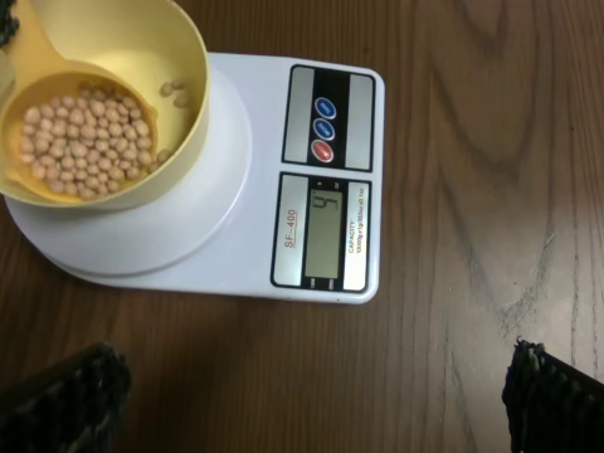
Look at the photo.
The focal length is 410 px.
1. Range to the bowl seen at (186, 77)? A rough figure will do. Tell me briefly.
Looking through the camera, the bowl seen at (186, 77) is about 22 centimetres away.
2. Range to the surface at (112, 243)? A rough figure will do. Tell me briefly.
Looking through the camera, the surface at (112, 243) is about 22 centimetres away.
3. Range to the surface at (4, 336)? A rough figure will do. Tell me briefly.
Looking through the camera, the surface at (4, 336) is about 25 centimetres away.
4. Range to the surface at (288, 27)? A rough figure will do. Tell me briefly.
Looking through the camera, the surface at (288, 27) is about 30 centimetres away.
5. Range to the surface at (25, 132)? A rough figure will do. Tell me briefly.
Looking through the camera, the surface at (25, 132) is about 21 centimetres away.
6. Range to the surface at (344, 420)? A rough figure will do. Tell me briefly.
Looking through the camera, the surface at (344, 420) is about 23 centimetres away.
